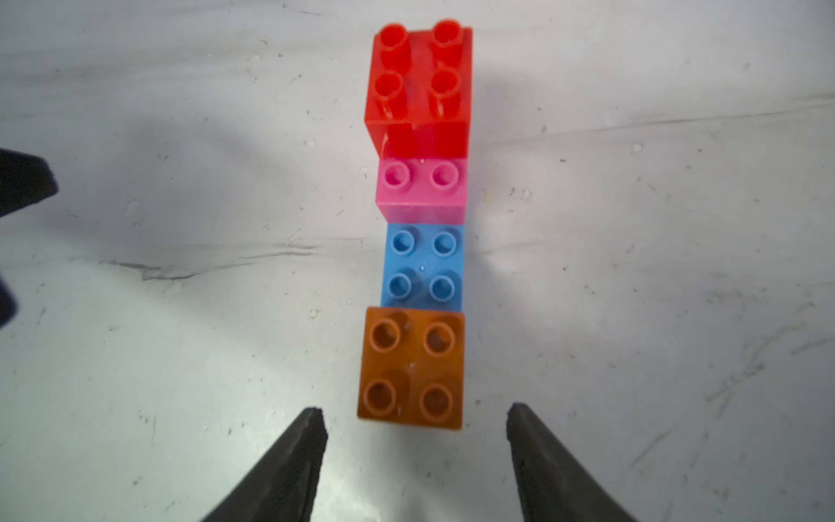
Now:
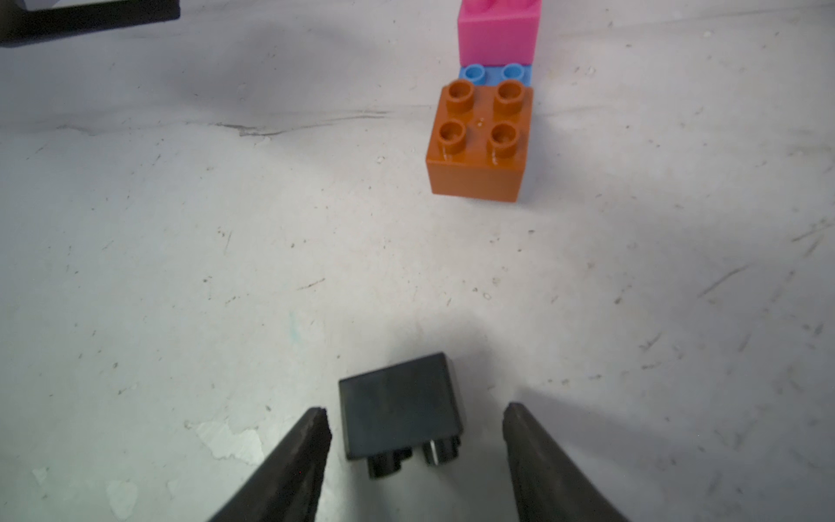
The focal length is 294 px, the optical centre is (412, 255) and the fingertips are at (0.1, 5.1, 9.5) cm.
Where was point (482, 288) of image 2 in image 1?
[434, 472]
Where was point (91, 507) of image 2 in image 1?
out of view
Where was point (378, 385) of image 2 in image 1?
out of view
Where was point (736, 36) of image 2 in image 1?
[662, 152]
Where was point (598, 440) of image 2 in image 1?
out of view
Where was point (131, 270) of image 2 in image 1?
[38, 476]
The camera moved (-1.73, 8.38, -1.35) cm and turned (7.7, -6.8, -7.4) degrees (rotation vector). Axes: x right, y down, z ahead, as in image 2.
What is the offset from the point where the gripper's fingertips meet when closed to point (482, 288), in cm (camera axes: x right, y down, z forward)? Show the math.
In image 1: (434, 472)
Lens distortion: small
Without the rotation = (434, 472) rotated by (-7.7, 6.8, 7.4) degrees = (439, 547)
Shift in y = 547 - 288 = 259 px
Pixels from centre = 547 - 255 = 292 px
Depth = (focal length * move down - pixels from centre * move ahead) / shift = (294 * 8.38 - 292 * (-1.35)) / 259 = (2463.72 - (-394.2)) / 259 = 2857.92 / 259 = 11.0 cm
Right of the camera = (x - centre x) * depth / focal length = (482 - 412) * 11.0 / 294 = 2.6 cm
Down from the camera = (y - centre y) * depth / focal length = (288 - 255) * 11.0 / 294 = 1.2 cm
Offset = (right, down, depth) - fingertips = (2.6, 1.2, 11.0) - (0.1, 5.1, 9.5) = (2.5, -3.9, 1.5) cm
Would closing now pinch that exact spot? no
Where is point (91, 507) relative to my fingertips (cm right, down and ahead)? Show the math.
In image 1: out of view, so can't triangulate
Depth by eye ~ 11.6 cm
Right of the camera ~ -12.7 cm
Down from the camera ~ 9.3 cm
Offset = (right, down, depth) - fingertips = (-12.7, 9.3, 11.6) - (0.1, 5.1, 9.5) = (-12.8, 4.2, 2.1) cm
Would closing now pinch that exact spot? no
